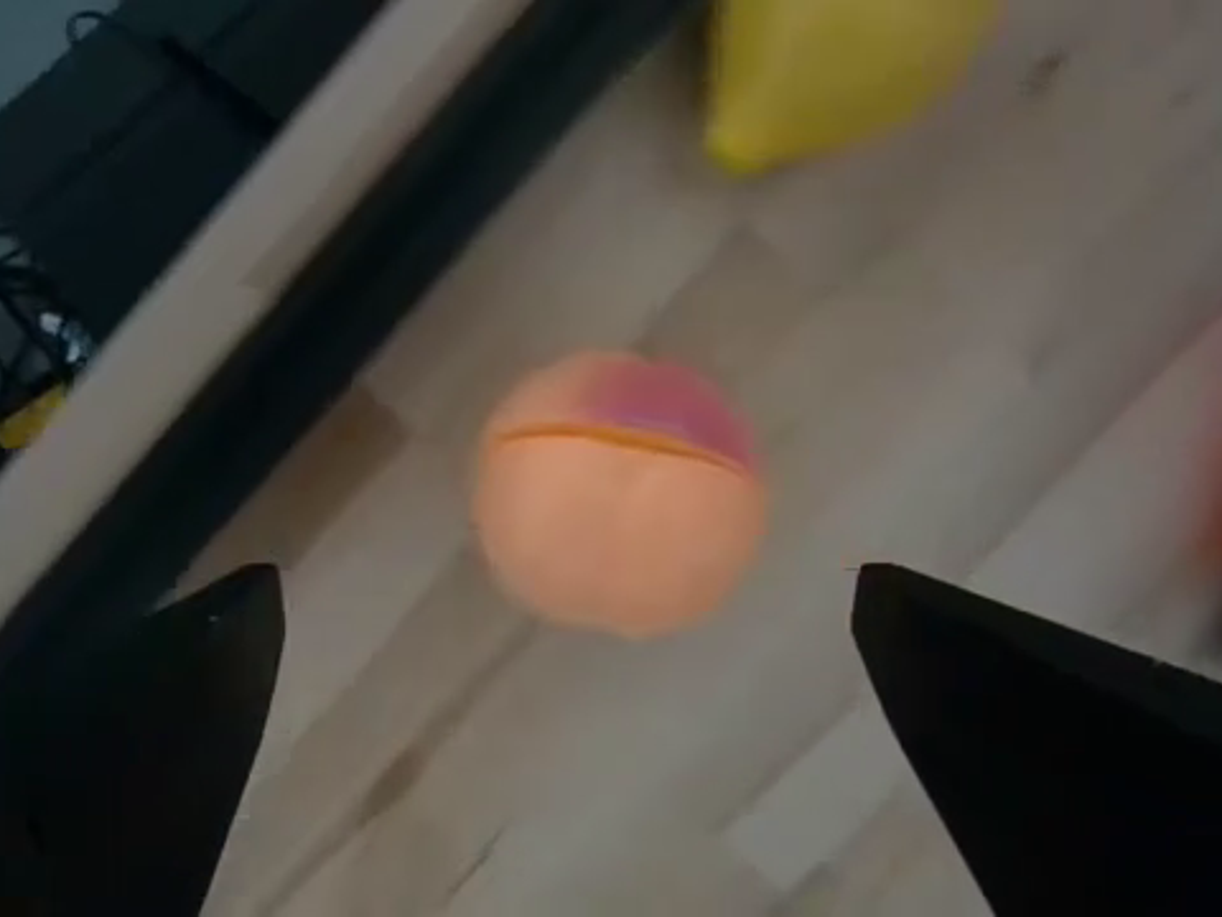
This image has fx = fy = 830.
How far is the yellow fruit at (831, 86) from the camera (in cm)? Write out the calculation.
Actual size ~ 4.0 cm
Endpoints: (711, 86), (945, 86)
Size in the image = 945 - 711 = 234 px
Depth = focal length * actual size / size in the image = 830 * 4.0 / 234 = 14.2 cm
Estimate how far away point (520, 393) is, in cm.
14.2
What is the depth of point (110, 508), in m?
0.158
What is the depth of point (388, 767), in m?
0.184
